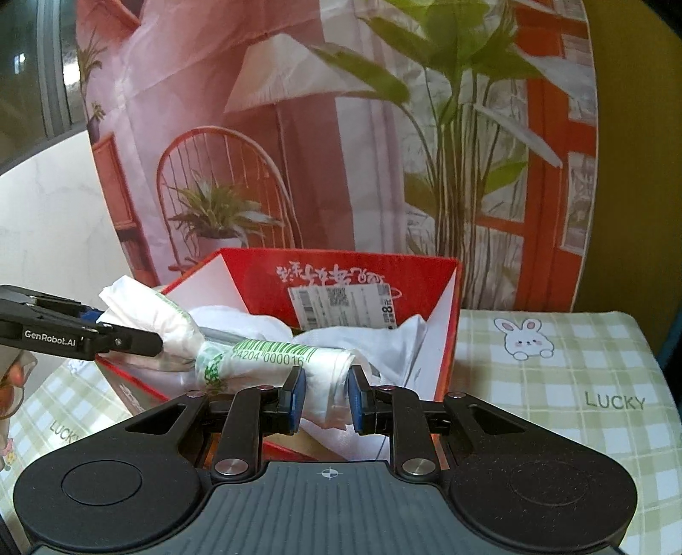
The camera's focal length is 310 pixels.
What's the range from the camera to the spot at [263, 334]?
32.2 centimeters
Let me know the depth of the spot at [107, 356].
23.6 centimeters
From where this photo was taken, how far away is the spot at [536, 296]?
43.1 centimeters
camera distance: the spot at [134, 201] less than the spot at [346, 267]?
no
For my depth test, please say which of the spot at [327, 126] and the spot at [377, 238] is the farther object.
the spot at [377, 238]
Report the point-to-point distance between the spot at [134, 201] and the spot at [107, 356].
71.5 centimeters
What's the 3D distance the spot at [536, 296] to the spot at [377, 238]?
28.1 centimeters
